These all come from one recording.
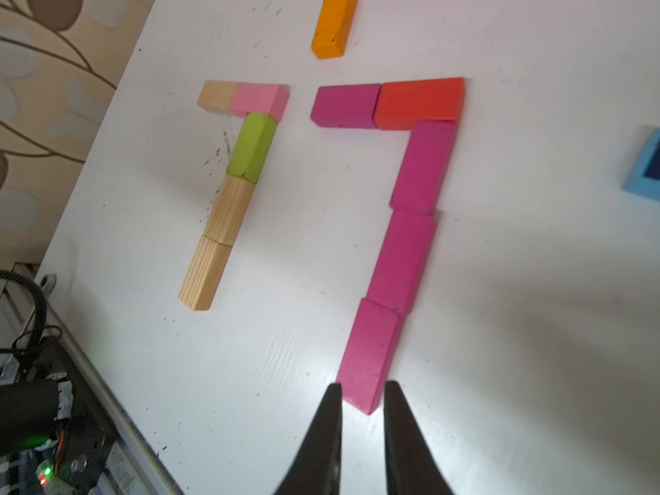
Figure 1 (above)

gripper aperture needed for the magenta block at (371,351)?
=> Approx. 30 mm.
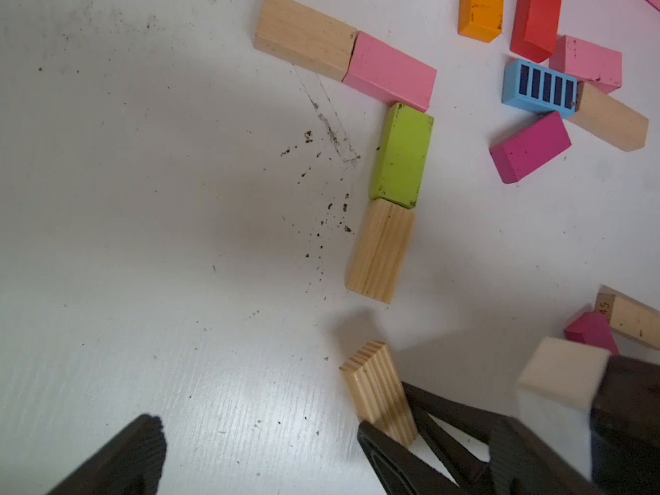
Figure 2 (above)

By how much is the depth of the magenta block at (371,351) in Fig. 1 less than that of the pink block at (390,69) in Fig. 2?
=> 44 mm.
